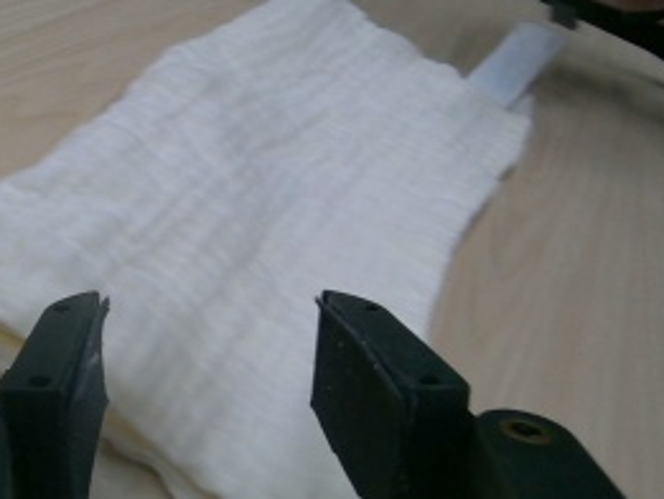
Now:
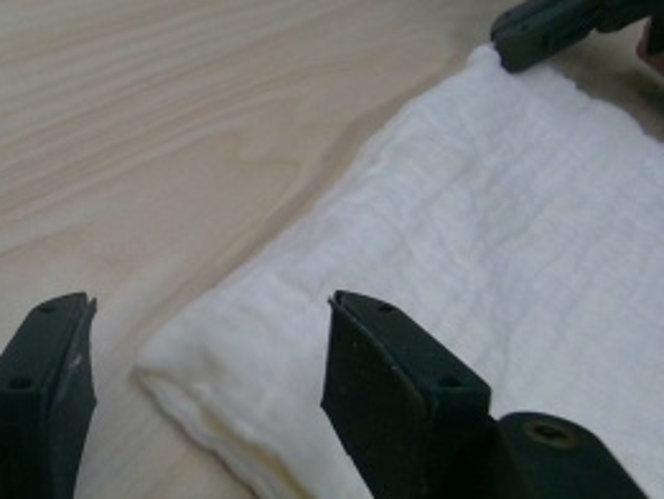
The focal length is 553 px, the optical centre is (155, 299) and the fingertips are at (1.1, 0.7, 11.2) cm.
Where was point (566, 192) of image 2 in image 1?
[343, 106]
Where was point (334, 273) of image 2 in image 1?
[65, 173]
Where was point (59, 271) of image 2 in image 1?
out of view
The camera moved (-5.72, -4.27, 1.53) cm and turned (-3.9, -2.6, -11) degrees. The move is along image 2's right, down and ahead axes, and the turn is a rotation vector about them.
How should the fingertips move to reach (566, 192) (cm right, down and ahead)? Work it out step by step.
In image 1: (343, 106)
Lens distortion: small
Corrected for the turn = (343, 106) rotated by (3.9, 2.6, 11) degrees = (415, 103)
Shift in x = 415 − 566 = -151 px
Pixels from centre = 415 − 155 = 260 px
Depth = (focal length × move right − pixels from centre × move ahead) / shift = (553 × (-5.72) − 260 × 1.53) / (-151) = (-3163.16 − 397.8) / (-151) = -3560.96 / (-151) = 23.6 cm
Right of the camera ≈ 17.8 cm
Down from the camera ≈ -4.6 cm
Offset = (right, down, depth) − fingertips = (17.8, -4.6, 23.6) − (1.1, 0.7, 11.2) = (16.7, -5.3, 12.4) cm
Between the fingers? no
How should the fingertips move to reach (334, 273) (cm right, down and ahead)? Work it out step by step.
In image 1: (65, 173)
Lens distortion: small
Corrected for the turn = (65, 173) rotated by (3.9, 2.6, 11) degrees = (119, 121)
Shift in x = 119 − 334 = -215 px
Pixels from centre = 119 − 155 = -36 px
Depth = (focal length × move right − pixels from centre × move ahead) / shift = (553 × (-5.72) − (-36) × 1.53) / (-215) = (-3163.16 − (-55.08)) / (-215) = -3108.08 / (-215) = 14.5 cm
Right of the camera = (x − centre x) × depth / focal length = (334 − 155) × 14.5 / 553 = 4.7 cm
Down from the camera = (y − centre y) × depth / focal length = (273 − 299) × 14.5 / 553 = -0.7 cm
Offset = (right, down, depth) − fingertips = (4.7, -0.7, 14.5) − (1.1, 0.7, 11.2) = (3.6, -1.4, 3.3) cm
Between the fingers? no
